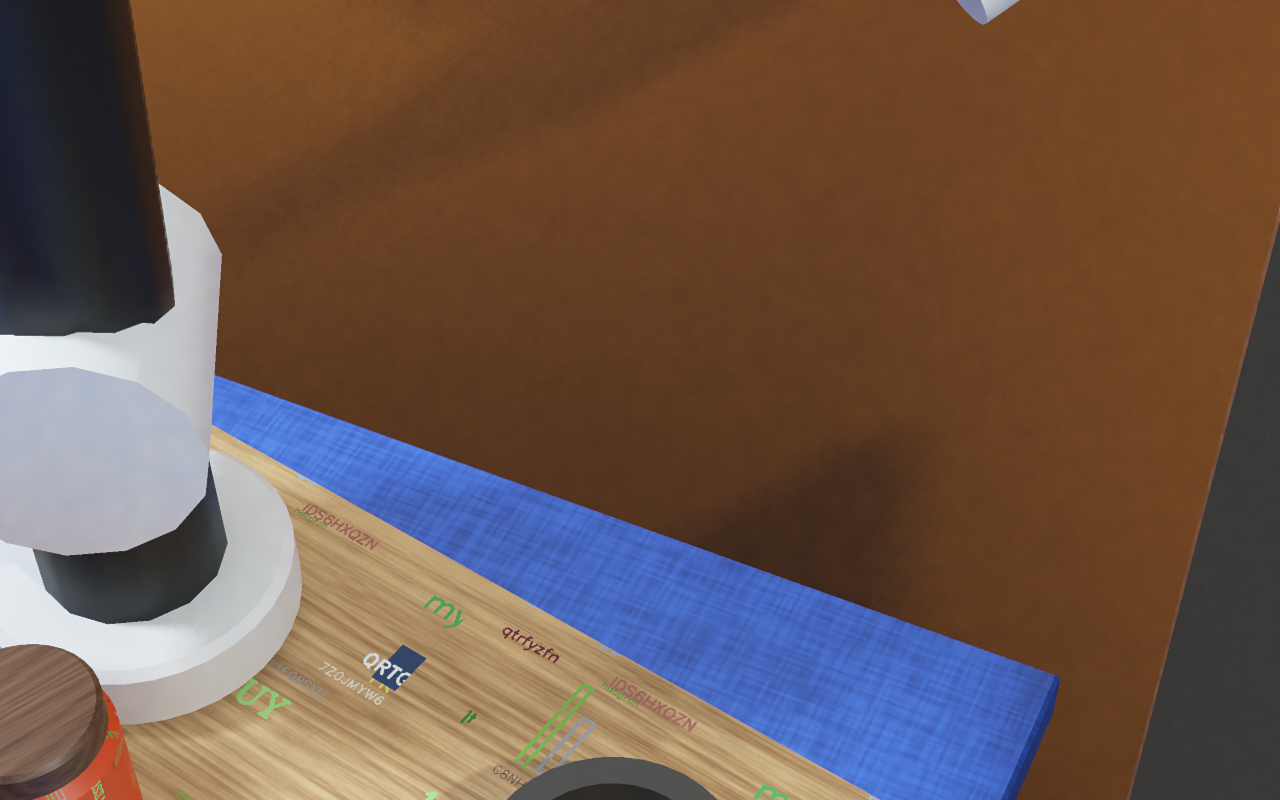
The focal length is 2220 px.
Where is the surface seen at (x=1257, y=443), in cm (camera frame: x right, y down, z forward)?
(53.4, 3.8, 191.7)

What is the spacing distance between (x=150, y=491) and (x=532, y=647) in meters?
0.190

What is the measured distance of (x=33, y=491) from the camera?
82.1 centimetres

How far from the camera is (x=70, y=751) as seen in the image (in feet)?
2.467

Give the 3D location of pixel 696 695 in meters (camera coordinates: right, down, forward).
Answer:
(0.023, 0.123, 0.921)

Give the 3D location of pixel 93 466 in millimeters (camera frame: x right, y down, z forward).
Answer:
(-201, 24, 814)

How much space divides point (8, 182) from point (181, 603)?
0.233 meters

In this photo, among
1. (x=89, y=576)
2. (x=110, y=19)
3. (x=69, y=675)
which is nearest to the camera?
(x=110, y=19)

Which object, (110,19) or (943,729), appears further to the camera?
(943,729)

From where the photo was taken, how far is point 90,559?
0.876 metres

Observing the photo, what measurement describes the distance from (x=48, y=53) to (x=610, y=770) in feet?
1.093

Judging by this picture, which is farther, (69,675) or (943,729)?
(943,729)

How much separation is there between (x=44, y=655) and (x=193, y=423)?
97mm

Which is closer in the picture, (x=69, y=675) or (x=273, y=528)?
(x=69, y=675)

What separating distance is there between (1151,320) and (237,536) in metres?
0.513

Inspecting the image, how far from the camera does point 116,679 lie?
2.916 feet

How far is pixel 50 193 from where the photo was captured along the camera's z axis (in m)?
0.744

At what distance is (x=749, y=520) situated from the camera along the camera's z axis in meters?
1.443

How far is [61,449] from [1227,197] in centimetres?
59.5

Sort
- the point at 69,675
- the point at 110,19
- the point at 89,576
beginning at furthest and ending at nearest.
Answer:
the point at 89,576 > the point at 69,675 > the point at 110,19

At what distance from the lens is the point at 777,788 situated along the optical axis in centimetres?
88.8

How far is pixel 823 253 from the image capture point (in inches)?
49.32

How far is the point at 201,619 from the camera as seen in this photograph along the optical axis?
35.69 inches
